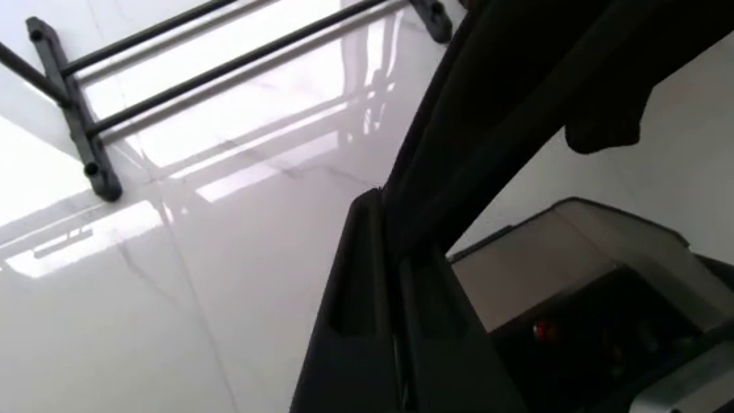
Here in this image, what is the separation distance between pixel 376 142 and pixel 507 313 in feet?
1.395

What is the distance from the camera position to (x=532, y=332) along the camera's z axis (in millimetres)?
502

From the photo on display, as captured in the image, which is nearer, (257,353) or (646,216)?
(257,353)

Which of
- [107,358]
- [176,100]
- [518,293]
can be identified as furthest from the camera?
[176,100]

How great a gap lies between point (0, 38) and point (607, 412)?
1155 millimetres

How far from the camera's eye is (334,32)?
87.2cm

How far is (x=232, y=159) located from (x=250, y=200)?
8.8cm

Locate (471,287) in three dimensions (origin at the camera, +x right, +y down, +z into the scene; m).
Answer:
(0.122, 0.095, 0.510)

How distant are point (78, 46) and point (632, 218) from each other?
3.330ft

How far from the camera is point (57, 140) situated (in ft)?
2.550

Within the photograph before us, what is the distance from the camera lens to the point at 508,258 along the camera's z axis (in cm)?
52.2

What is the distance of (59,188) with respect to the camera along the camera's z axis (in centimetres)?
75.4

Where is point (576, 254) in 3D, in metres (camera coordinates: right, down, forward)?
(0.252, 0.058, 0.527)

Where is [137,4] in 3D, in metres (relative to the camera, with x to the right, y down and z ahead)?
(-0.477, -0.420, 0.862)

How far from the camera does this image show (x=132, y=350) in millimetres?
684

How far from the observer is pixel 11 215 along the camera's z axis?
0.735m

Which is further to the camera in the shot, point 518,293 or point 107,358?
point 107,358

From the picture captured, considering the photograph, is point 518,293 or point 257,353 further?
point 257,353

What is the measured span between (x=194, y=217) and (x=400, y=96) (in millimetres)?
453

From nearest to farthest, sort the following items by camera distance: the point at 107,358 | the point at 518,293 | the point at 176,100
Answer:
the point at 518,293 < the point at 107,358 < the point at 176,100

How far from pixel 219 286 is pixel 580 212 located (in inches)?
22.38

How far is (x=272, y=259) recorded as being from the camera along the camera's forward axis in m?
0.747

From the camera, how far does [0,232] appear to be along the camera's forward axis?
0.726m
